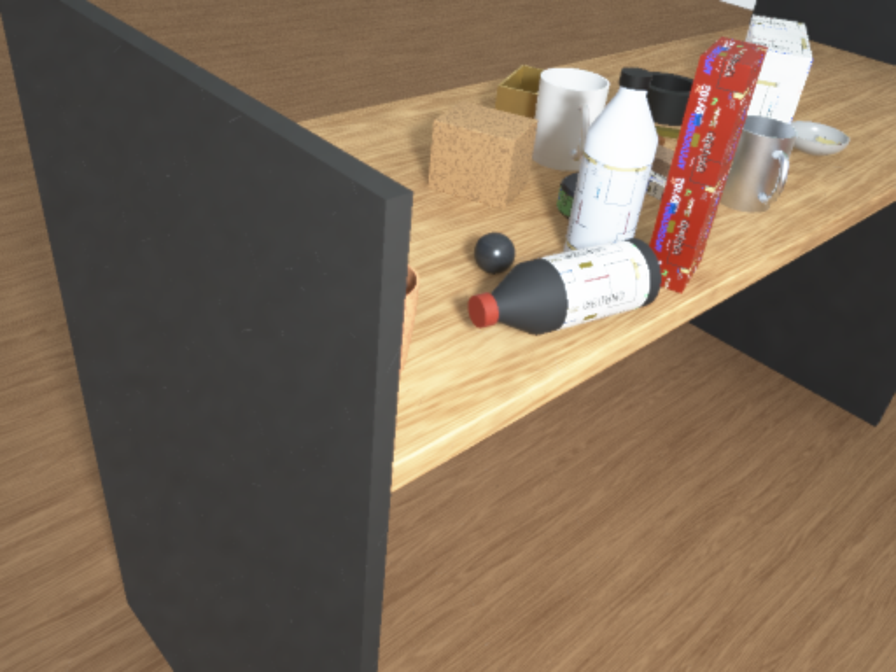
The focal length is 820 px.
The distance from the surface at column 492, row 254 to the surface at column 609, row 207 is 5.0 inches.
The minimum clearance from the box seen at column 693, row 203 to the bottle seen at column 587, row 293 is 1.5 inches.
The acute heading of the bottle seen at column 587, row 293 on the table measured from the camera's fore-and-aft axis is 56 degrees.
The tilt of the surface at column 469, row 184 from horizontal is 90 degrees.
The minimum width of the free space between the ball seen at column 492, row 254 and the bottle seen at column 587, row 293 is 1.8 inches.
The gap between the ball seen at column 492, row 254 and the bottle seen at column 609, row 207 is 2.7 inches.
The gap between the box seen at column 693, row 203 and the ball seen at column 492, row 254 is 5.4 inches.
